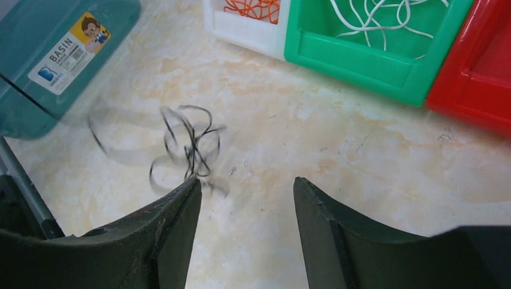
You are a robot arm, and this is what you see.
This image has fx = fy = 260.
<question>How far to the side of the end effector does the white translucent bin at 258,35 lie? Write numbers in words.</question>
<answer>seven millimetres to the right</answer>
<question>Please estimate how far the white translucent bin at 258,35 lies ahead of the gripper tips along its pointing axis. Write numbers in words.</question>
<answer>one hundred sixty-five millimetres</answer>
